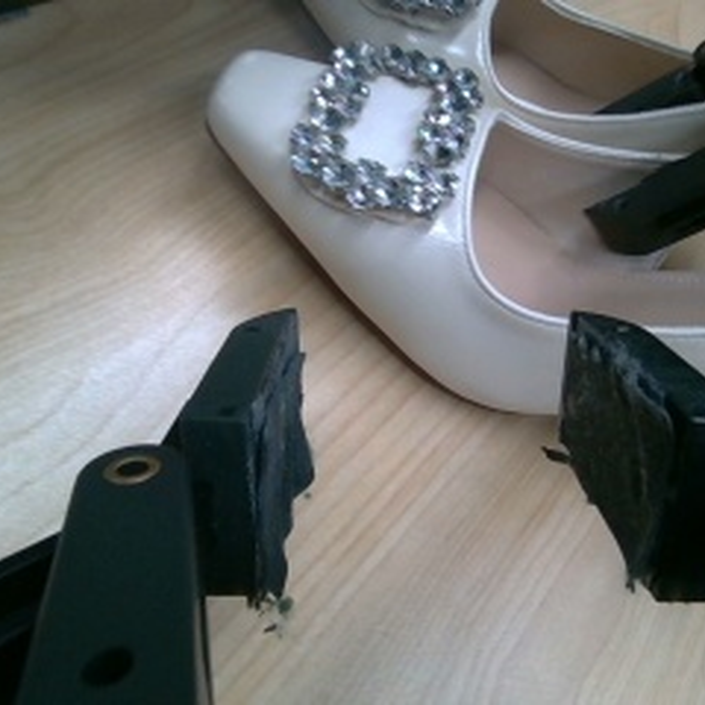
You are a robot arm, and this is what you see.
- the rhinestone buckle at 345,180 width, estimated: 1.6 inches.
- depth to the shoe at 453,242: 6.1 inches.
